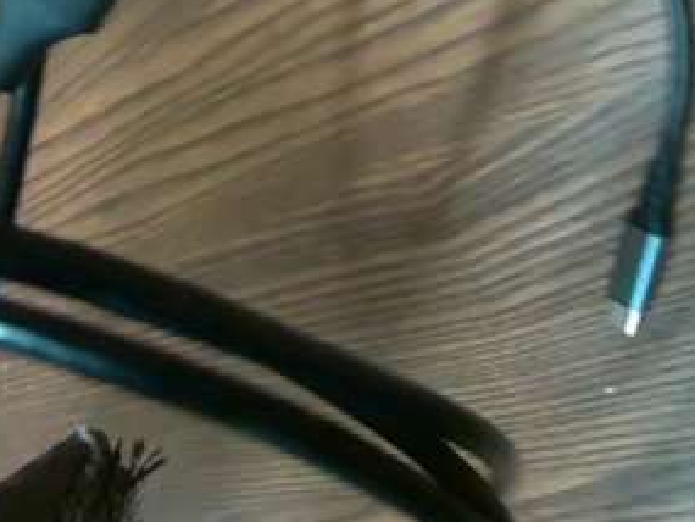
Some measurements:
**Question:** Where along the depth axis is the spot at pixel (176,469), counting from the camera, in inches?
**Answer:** 12.7 in

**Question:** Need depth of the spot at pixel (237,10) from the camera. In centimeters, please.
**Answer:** 24.0 cm

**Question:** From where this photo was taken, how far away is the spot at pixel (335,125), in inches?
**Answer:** 9.0 in

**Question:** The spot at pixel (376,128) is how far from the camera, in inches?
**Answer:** 8.7 in

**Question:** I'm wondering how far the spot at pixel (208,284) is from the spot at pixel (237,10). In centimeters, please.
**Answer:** 9.5 cm

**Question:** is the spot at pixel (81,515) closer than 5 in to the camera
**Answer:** yes

